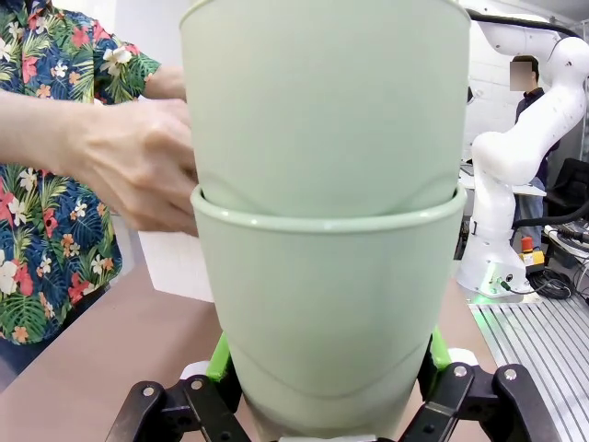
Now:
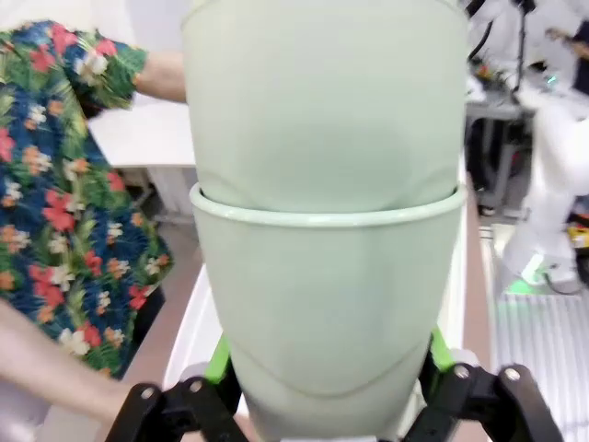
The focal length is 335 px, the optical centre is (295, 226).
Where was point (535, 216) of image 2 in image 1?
[483, 227]
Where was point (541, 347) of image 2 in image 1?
[515, 342]
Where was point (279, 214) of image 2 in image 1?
moved
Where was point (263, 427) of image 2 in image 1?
on the gripper
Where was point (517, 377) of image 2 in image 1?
on the gripper
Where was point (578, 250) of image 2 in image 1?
[529, 270]
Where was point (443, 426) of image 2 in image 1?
on the gripper
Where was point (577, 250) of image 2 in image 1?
[528, 270]
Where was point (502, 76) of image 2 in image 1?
hidden
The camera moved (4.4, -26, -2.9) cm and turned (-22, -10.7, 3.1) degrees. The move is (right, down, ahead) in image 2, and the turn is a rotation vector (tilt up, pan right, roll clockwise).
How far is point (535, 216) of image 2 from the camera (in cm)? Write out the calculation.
In image 1: (483, 227)
Lens distortion: too large to triangulate
Depth by eye ~ 59.8 cm
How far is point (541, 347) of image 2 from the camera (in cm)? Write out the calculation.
In image 1: (515, 342)
Lens distortion: too large to triangulate
Depth by eye ~ 55.3 cm
